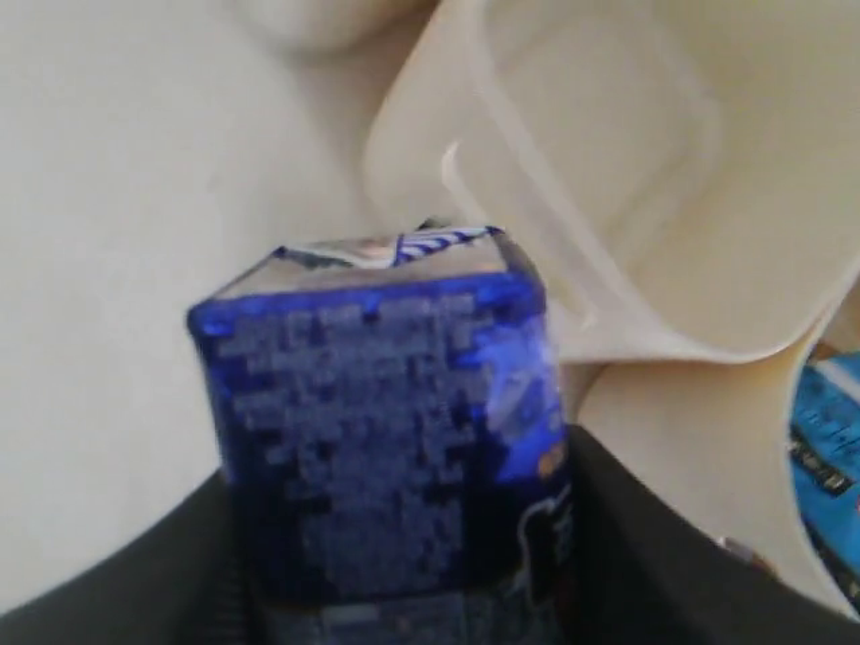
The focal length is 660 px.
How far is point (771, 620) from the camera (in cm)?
6.3
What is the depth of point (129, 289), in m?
0.297
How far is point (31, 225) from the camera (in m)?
0.288
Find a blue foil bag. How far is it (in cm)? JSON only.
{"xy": [380, 370], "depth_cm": 7.5}
